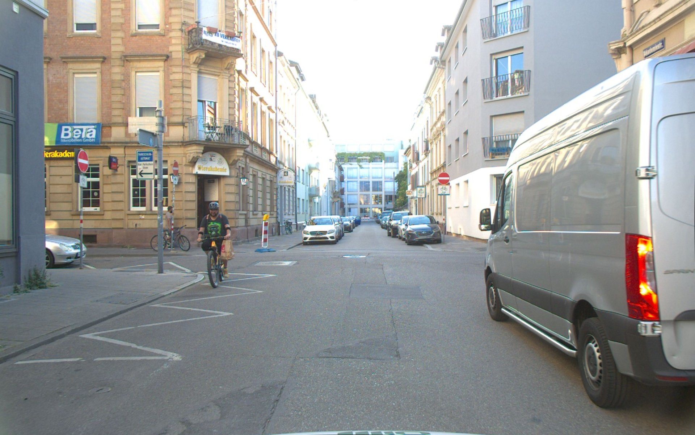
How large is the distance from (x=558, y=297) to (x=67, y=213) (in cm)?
2507

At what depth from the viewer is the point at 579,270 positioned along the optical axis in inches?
204

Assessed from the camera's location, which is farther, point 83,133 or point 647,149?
point 83,133

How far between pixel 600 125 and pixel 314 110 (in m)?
62.6

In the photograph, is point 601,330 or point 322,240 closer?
point 601,330

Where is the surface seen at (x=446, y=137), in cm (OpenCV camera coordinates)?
(639, -497, 3995)

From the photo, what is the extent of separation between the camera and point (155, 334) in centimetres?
755

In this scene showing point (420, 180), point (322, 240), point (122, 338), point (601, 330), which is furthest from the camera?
point (420, 180)

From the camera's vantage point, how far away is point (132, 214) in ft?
85.6

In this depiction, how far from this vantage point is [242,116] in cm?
3004

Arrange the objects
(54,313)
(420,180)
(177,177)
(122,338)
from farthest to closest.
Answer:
(420,180)
(177,177)
(54,313)
(122,338)

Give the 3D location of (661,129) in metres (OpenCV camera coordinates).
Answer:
(2.16, -0.56, 4.09)

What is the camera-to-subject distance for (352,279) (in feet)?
42.2

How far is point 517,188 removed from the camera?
7.43 meters

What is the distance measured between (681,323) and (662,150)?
44.7 inches

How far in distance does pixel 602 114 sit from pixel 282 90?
39594 mm

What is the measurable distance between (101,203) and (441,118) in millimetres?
25308

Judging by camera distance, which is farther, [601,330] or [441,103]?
[441,103]

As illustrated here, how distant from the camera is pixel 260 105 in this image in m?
35.0

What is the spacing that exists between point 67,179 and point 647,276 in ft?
86.8

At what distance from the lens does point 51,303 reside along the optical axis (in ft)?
31.3

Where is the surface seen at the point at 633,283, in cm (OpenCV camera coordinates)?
(200, 47, 417)

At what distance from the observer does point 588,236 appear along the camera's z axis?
4.94 meters
